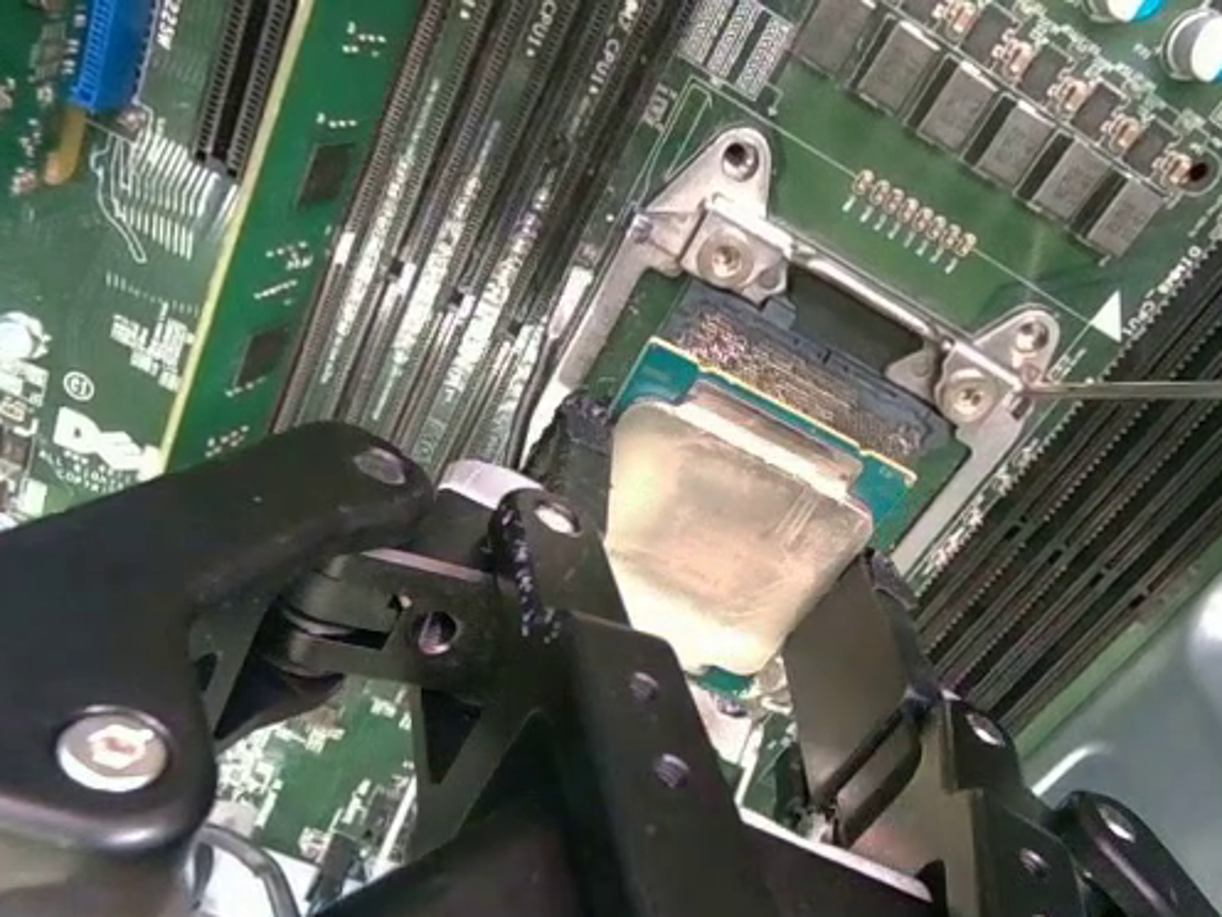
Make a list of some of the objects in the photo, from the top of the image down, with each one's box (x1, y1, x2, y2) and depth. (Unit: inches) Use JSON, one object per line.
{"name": "blue connector", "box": [71, 0, 155, 113], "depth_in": 5.5}
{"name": "metal CPU socket bracket", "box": [530, 126, 1059, 567], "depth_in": 5.8}

